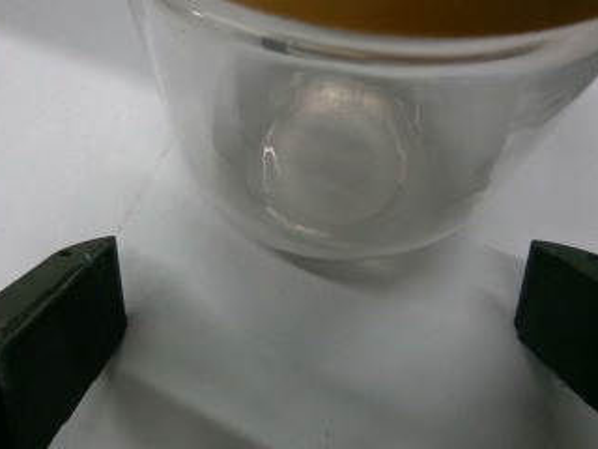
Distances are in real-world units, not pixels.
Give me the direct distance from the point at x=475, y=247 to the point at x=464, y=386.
3.5cm
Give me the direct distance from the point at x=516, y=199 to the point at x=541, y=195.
0.7cm
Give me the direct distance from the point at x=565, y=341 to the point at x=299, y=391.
5.3cm
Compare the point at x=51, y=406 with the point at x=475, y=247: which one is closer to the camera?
The point at x=51, y=406
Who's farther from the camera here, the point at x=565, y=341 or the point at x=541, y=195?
The point at x=541, y=195
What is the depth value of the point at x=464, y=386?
9.1cm
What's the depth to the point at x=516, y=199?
11.5cm
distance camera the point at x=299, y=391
8.8cm
